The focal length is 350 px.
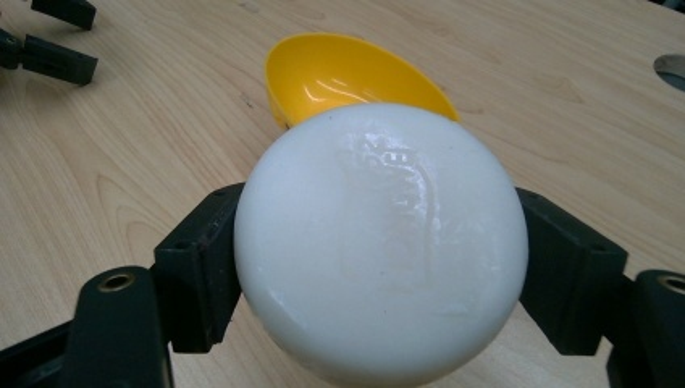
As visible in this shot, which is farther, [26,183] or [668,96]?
[668,96]

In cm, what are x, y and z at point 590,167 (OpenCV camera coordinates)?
(16.1, -1.8, 22.5)

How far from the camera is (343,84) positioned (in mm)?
217

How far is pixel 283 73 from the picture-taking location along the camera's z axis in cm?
20.4

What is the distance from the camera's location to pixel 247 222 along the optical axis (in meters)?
0.077

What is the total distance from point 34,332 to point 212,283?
0.548 ft

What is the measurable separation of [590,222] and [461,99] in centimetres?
11.7

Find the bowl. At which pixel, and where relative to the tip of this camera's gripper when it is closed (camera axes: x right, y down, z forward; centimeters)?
(348, 76), offset (-0.5, -8.1, 10.3)

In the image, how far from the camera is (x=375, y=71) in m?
0.207

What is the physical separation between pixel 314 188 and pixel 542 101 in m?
0.248

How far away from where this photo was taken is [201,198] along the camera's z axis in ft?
0.698

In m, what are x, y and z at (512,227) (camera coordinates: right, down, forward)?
(0.037, 0.007, 0.074)

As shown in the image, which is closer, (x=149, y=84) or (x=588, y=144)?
(x=588, y=144)

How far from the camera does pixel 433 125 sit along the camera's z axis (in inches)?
3.25

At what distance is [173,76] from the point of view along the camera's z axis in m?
0.273

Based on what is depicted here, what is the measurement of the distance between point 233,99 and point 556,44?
0.271 meters

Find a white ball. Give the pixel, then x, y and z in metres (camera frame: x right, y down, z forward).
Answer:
[380,243], at (0.008, 0.010, 0.071)

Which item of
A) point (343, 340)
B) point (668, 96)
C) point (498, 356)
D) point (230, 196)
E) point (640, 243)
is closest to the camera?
point (343, 340)

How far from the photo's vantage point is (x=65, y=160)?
0.229m
